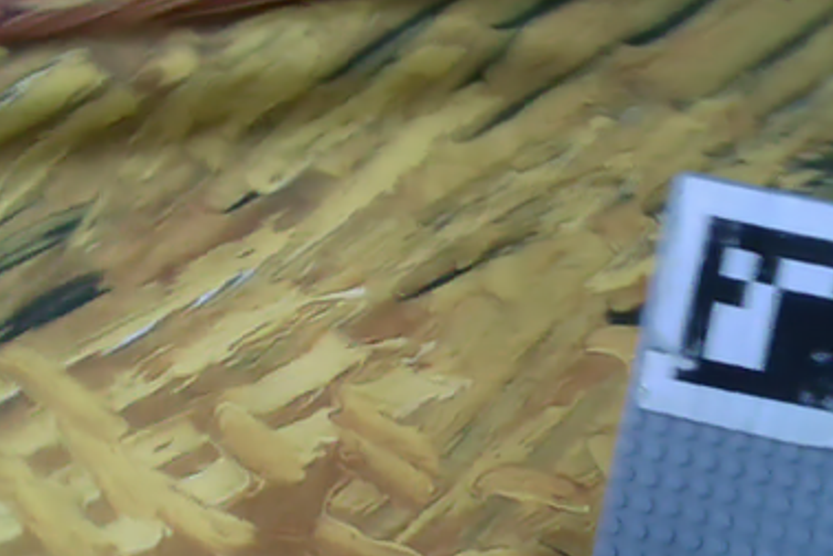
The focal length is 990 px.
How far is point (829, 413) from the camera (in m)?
0.293
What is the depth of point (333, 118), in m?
0.292
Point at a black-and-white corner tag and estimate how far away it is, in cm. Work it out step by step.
Location: (767, 305)
Endpoints: (740, 429), (790, 194)
Apparent size = √((790 - 740)² + (429 - 194)²) = 240 px
Actual size ≈ 7.1 cm
Depth = focal length · actual size / apparent size = 990 · 7.1 / 240 = 29.3 cm
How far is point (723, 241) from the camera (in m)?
0.294
